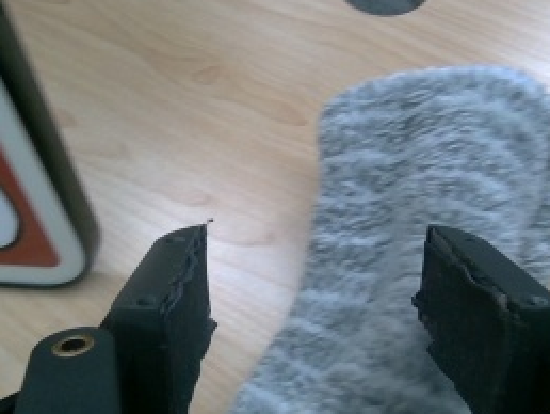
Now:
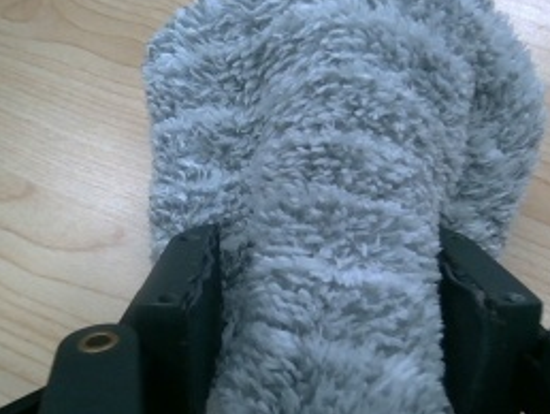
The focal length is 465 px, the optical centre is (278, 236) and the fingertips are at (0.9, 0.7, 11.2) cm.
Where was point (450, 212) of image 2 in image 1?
[528, 235]
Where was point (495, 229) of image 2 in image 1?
out of view
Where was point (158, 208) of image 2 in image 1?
[322, 212]
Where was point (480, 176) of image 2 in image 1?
[548, 213]
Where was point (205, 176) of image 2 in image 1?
[359, 194]
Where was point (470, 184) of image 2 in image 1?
[541, 217]
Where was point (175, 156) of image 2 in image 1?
[340, 179]
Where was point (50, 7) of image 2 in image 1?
[225, 76]
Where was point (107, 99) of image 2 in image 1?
[265, 143]
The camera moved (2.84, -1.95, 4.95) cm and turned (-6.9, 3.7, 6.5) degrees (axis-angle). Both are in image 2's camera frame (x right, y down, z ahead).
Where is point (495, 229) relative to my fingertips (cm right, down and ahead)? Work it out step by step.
Same point in image 1: out of view, so can't triangulate
Depth ~ 10.4 cm
Right of the camera = (x - centre x) * depth / focal length = (495 - 278) * 10.4 / 465 = 4.9 cm
Down from the camera = (y - centre y) * depth / focal length = (229 - 236) * 10.4 / 465 = -0.2 cm
From the fingertips = (right, down, depth) - fingertips = (4.9, -0.2, 10.4) - (0.9, 0.7, 11.2) = (4.0, -0.9, -0.8) cm
If I closed now, would that point be between the fingertips? maybe
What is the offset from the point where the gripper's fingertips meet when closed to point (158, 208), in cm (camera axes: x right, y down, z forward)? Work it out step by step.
Same point in image 1: (322, 212)
Lens distortion: small
Without the rotation = (322, 212) rotated by (6.9, -3.7, -6.5) degrees = (286, 152)
Disparity in x = 286 - 158 = 128 px
Pixels from centre = 286 - 278 = 8 px
Depth = (focal length * move right - pixels from centre * move ahead) / disparity = (465 * 2.84 - 8 * 4.95) / 128 = (1320.6 - 39.6) / 128 = 1281 / 128 = 10.0 cm
Right of the camera = (x - centre x) * depth / focal length = (158 - 278) * 10.0 / 465 = -2.6 cm
Down from the camera = (y - centre y) * depth / focal length = (208 - 236) * 10.0 / 465 = -0.6 cm
From the fingertips = (right, down, depth) - fingertips = (-2.6, -0.6, 10.0) - (0.9, 0.7, 11.2) = (-3.5, -1.3, -1.2) cm
If I closed now, would that point be between the fingertips? maybe
